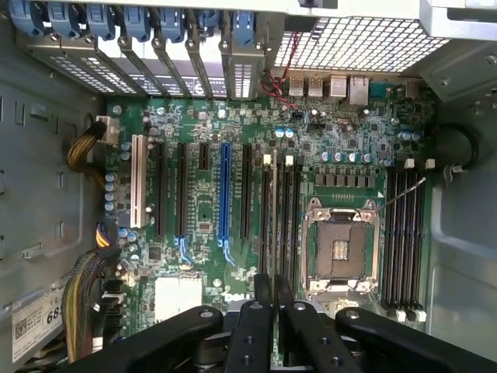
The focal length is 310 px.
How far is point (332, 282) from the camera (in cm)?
30.1
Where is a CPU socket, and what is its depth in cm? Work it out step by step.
Location: (341, 248)
Edge pixels: (340, 207), (340, 291)
Size in pixels = 291 - 207 = 84 px
Real size ≈ 8.2 cm
Distance from the camera = focal length * real size / size in pixels = 310 * 8.2 / 84 = 30.3 cm
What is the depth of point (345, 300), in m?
0.299
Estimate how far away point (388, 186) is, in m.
0.299
